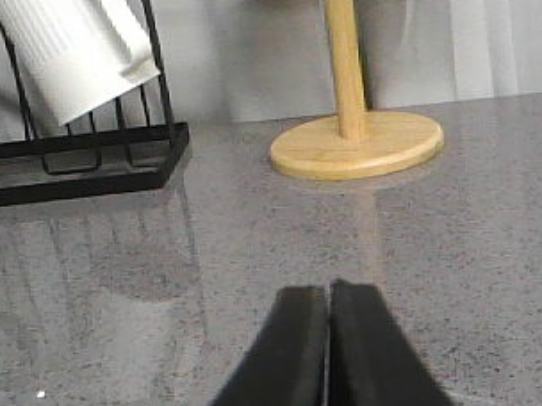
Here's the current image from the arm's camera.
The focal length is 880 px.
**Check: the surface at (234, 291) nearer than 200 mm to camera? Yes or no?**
No

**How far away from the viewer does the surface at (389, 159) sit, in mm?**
Approximately 613 mm.

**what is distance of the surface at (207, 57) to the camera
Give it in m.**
I'd say 0.796 m.

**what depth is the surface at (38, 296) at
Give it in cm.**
The camera is 50.4 cm from the surface at (38, 296).

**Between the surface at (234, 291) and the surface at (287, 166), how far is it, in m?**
That's roughly 0.183 m.

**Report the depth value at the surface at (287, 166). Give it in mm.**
636 mm.

